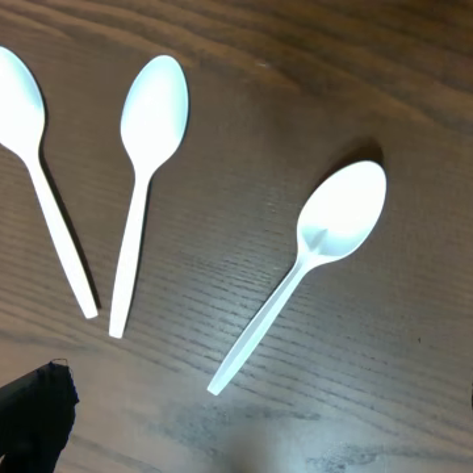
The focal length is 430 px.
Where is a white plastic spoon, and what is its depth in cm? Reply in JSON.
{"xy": [342, 209], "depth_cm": 22.8}
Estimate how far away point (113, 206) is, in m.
0.254
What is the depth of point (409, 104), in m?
0.227
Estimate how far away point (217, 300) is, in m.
0.256
